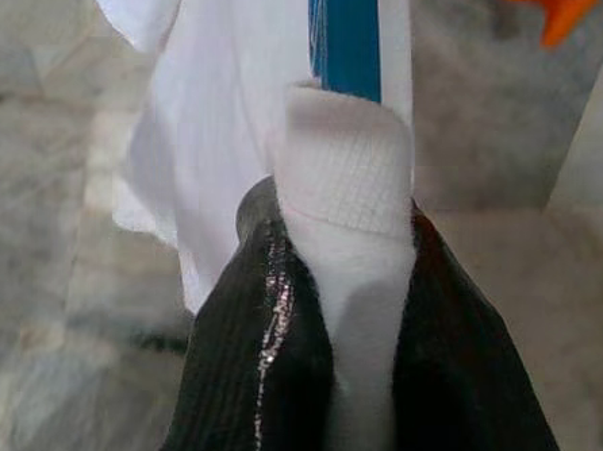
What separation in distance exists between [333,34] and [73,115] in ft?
2.44

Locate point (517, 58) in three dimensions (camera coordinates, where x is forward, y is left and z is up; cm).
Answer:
(85.4, -34.0, 26.3)

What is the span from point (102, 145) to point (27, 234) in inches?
5.86

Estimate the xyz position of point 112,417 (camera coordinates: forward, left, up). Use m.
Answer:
(0.638, 0.216, -0.219)

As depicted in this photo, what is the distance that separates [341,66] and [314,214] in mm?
26

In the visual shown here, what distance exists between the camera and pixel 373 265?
0.201 feet

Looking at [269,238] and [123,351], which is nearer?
[269,238]

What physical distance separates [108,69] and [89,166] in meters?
0.15

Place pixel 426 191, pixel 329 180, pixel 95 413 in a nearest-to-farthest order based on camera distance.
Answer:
pixel 329 180
pixel 95 413
pixel 426 191

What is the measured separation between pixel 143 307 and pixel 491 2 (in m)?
0.71

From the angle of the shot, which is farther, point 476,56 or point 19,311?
point 476,56

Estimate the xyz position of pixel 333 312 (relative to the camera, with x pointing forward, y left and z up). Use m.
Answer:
(0.061, -0.003, -0.010)

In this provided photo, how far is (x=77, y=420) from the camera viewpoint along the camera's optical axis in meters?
0.63

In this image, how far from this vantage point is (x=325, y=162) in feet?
0.20

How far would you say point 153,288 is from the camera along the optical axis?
68.1 centimetres

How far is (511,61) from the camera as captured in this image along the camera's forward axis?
0.85 metres

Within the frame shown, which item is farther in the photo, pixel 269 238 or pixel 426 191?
pixel 426 191

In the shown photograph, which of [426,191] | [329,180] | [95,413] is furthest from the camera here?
[426,191]

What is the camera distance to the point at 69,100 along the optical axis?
0.75 meters

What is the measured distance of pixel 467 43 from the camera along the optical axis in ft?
2.78

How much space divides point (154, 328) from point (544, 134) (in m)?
0.63

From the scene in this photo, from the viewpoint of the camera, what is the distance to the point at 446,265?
0.07m

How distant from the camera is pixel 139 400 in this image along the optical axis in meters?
0.65
